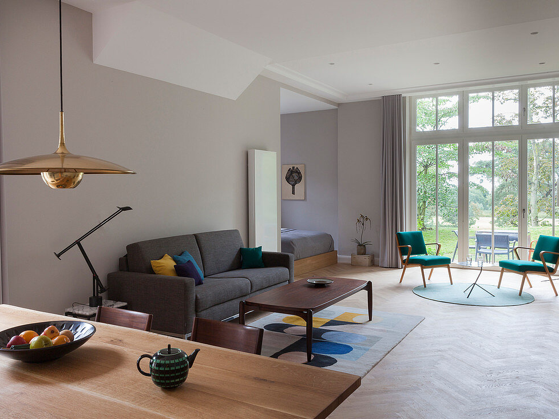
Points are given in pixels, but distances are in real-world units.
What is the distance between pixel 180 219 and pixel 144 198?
2.06ft

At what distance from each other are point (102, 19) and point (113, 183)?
1.50 metres

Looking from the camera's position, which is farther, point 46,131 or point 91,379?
point 46,131

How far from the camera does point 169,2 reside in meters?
3.97

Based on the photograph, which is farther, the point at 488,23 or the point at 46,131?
the point at 488,23

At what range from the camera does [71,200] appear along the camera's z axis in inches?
160

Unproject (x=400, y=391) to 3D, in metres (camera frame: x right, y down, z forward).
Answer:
(0.82, 1.24, 3.22)

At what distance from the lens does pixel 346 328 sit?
15.3 feet

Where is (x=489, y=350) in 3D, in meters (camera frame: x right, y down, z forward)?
(1.79, 1.21, 4.04)

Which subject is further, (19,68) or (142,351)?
(19,68)

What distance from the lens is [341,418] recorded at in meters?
2.84

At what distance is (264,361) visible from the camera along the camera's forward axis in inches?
70.0

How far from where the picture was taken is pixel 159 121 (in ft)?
16.5

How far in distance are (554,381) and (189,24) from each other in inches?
170

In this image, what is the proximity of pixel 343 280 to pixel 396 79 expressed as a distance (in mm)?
3924

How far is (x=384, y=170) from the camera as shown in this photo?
836cm

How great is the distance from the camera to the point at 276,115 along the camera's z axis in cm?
711

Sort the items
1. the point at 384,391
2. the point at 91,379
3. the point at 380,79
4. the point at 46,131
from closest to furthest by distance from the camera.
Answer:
1. the point at 91,379
2. the point at 384,391
3. the point at 46,131
4. the point at 380,79

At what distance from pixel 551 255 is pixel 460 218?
6.62ft

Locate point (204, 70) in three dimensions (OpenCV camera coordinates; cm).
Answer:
(-85, -158, 528)

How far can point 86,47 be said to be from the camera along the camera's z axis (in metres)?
4.21

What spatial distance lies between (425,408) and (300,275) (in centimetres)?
467

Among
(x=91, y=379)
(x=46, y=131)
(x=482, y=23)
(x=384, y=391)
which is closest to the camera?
(x=91, y=379)
